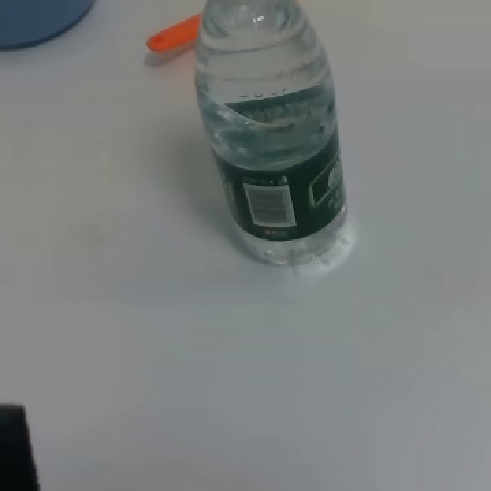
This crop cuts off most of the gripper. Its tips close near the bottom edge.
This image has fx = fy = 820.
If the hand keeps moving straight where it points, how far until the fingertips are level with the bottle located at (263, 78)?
The bottle located at (263, 78) is 23.8 cm ahead.

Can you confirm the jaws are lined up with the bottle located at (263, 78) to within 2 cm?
No

